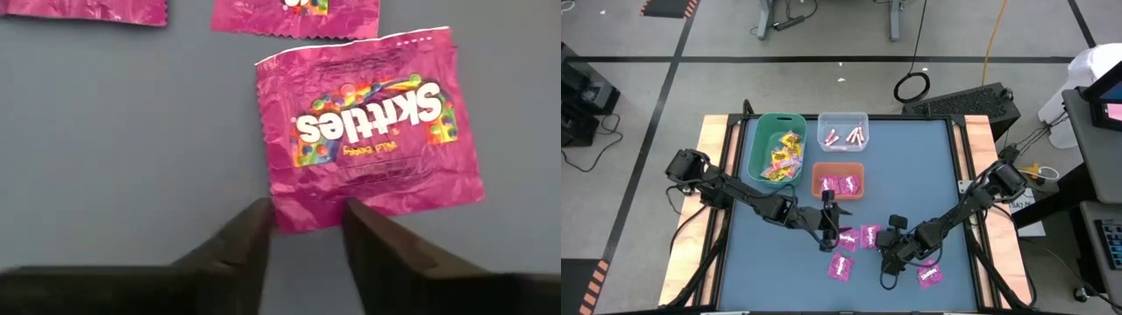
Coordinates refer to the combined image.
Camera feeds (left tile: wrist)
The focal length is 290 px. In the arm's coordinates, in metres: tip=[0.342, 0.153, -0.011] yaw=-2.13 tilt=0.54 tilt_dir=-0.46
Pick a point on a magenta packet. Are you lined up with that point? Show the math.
Magenta packet: at (308, 210)
Going straight down, the gripper lands at: (310, 206)
Error right in the picture ≈ 0.000 m
Error up in the picture ≈ -0.001 m
Picture right, in the arm's axes = (cos(yaw), sin(yaw)) = (cos(-2.13), sin(-2.13)) = (-0.531, -0.848)
Picture up, in the arm's axes = (-sin(yaw), cos(yaw)) = (0.848, -0.531)
Move = error right * picture right + error up * picture up = 0.000 * (-0.531, -0.848) + (-0.001) * (0.848, -0.531) = (-0.001, 0.001) m
New position = tip + move = (0.342, 0.153) + (-0.001, 0.001) = (0.341, 0.154) m
Distance to move = sqrt((-0.001)^2 + 0.001^2) = 0.001 m
Lined up (within 0.02 m)? 0.001 < 0.02, so yes
